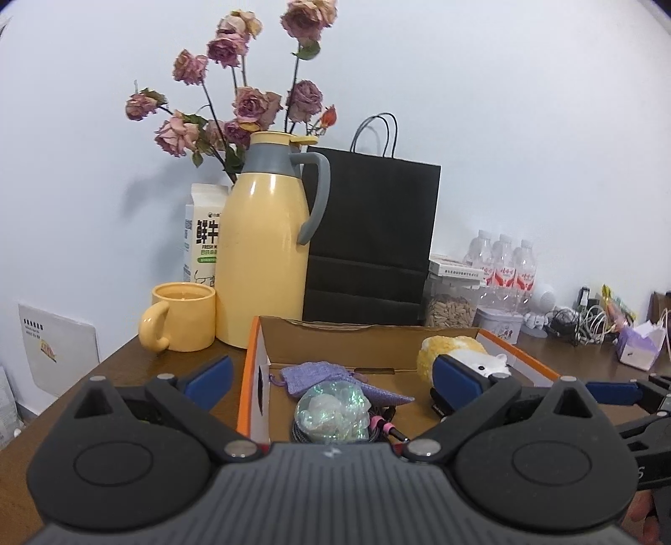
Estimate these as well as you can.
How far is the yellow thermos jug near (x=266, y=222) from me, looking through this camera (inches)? The yellow thermos jug near (x=266, y=222) sits about 15.9 inches away.
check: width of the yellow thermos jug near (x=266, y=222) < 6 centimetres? No
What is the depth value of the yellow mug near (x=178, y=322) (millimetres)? It's 376 millimetres away.
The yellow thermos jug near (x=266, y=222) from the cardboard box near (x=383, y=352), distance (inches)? They're about 9.2 inches apart.
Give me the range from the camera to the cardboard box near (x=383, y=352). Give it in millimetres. About 412 millimetres.
